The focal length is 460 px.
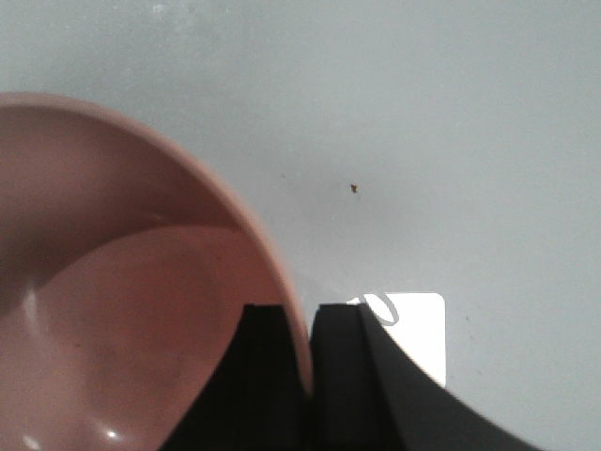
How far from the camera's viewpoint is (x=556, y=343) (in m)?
0.212

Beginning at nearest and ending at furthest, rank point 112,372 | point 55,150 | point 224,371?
point 224,371 < point 55,150 < point 112,372

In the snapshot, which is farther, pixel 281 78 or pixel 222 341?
pixel 281 78

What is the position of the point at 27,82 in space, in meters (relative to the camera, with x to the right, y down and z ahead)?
(-0.121, -0.059, 0.203)

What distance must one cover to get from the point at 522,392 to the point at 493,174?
0.101m

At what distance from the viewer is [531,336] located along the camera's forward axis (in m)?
0.212

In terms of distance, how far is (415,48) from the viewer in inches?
8.26

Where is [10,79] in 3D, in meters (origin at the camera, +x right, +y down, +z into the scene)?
(-0.129, -0.060, 0.203)

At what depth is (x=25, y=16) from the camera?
20.3 centimetres

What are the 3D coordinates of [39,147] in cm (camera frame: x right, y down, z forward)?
(-7.5, -1.9, 13.2)

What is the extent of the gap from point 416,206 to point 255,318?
130 millimetres

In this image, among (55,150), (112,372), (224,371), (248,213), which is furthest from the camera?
(248,213)

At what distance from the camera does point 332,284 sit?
8.35 inches

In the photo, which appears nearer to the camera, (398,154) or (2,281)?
(2,281)

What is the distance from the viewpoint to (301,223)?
0.210 metres

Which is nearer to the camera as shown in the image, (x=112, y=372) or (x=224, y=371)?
(x=224, y=371)

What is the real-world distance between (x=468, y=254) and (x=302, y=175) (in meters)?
0.084

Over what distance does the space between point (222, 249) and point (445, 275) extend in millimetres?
107

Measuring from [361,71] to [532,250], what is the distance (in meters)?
0.113

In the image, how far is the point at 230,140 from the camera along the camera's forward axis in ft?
0.671

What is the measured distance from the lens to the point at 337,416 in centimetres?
7.6

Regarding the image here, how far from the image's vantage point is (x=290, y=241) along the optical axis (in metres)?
0.210

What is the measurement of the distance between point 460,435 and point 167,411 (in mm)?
118
